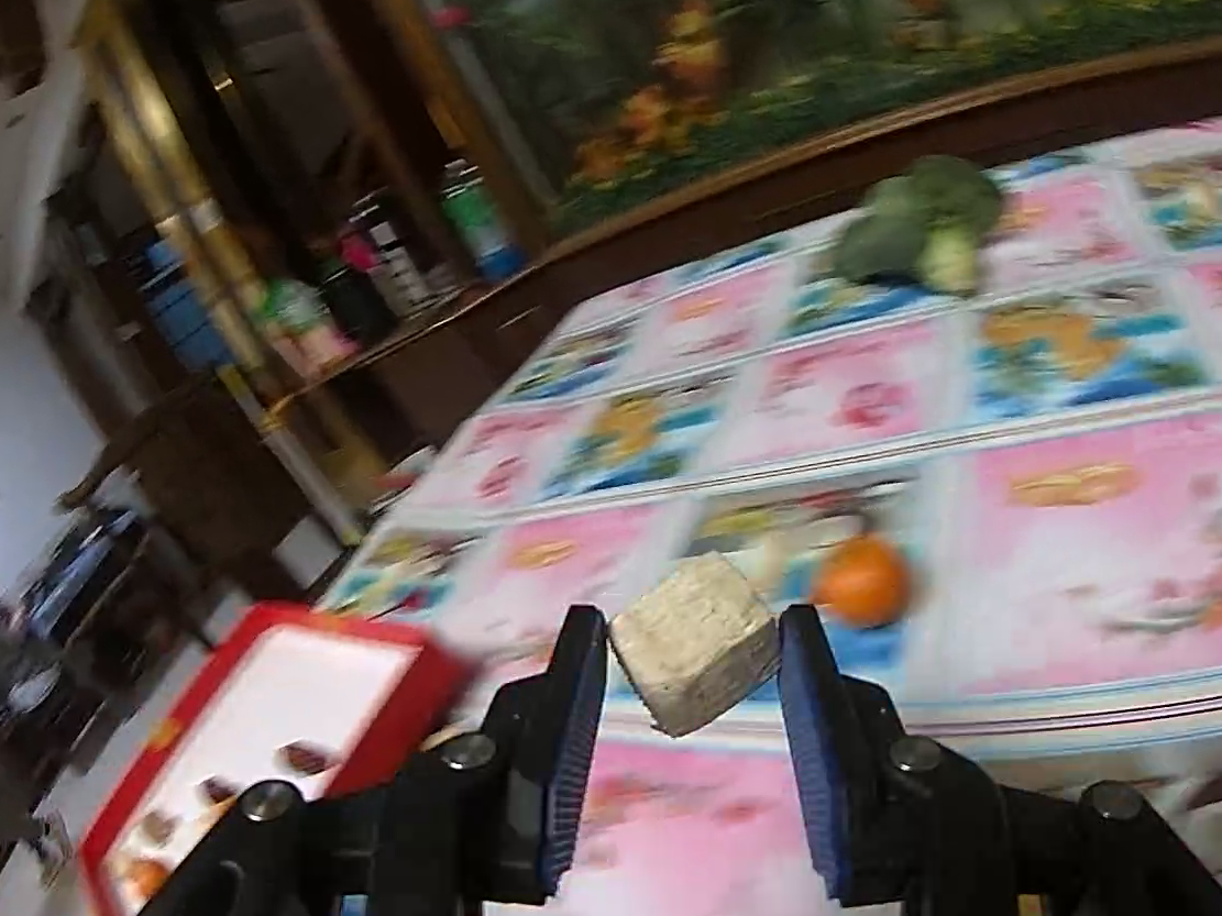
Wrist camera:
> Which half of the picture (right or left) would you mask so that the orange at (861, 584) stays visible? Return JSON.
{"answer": "left"}
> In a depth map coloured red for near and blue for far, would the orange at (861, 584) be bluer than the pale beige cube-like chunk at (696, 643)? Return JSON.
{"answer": "yes"}
